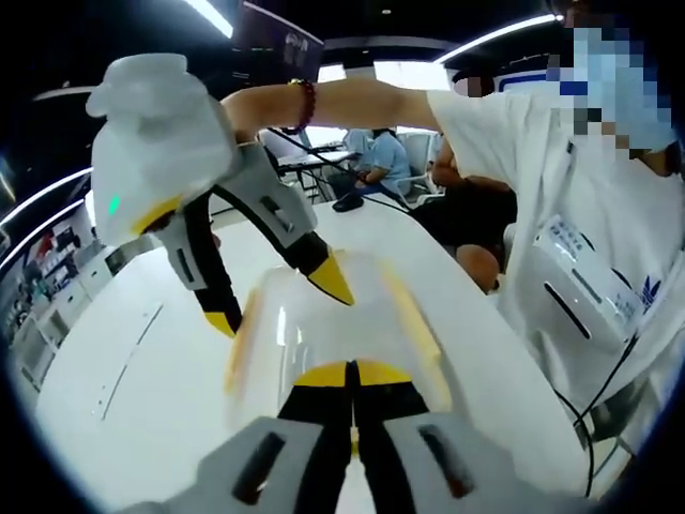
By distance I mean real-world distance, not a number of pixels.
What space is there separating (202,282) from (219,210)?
506.4cm

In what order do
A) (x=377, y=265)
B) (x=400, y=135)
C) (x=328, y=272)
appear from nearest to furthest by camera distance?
(x=328, y=272) < (x=377, y=265) < (x=400, y=135)

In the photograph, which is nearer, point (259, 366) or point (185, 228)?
point (185, 228)

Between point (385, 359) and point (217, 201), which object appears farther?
point (217, 201)

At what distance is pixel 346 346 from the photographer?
23.3 centimetres

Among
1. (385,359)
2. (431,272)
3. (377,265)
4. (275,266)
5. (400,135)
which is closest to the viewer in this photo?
(385,359)

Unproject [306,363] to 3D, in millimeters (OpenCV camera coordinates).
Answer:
(-44, 114, 218)

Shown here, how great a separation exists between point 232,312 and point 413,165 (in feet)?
6.22

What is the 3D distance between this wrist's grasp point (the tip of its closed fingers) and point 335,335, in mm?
131

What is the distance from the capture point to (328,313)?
0.28m

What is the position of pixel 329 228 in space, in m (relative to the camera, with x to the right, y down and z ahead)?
(-0.046, -0.066, 0.536)

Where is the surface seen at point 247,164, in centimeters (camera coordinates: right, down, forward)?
(-5.6, -5.1, 10.9)

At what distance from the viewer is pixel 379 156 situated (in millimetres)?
1642

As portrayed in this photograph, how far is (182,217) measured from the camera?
0.375ft

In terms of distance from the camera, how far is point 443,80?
11.540 feet

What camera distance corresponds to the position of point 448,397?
0.510 ft

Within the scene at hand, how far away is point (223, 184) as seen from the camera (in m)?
0.11

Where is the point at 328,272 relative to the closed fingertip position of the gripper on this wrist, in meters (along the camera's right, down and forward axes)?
(-0.011, -0.040, 0.026)

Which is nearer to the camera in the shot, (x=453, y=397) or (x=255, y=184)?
(x=255, y=184)

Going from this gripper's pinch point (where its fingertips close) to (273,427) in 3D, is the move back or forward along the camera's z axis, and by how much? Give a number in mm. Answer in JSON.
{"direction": "back", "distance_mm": 72}

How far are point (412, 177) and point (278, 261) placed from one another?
5.120 ft

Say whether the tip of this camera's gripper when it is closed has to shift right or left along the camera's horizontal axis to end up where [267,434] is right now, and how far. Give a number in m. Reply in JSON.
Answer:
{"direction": "left", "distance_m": 0.022}

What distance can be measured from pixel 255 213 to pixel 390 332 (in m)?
0.19

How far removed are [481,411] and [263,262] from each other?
43.3 centimetres

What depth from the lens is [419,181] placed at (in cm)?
163.8

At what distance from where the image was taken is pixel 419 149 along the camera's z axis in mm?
1635

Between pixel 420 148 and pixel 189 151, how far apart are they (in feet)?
6.18
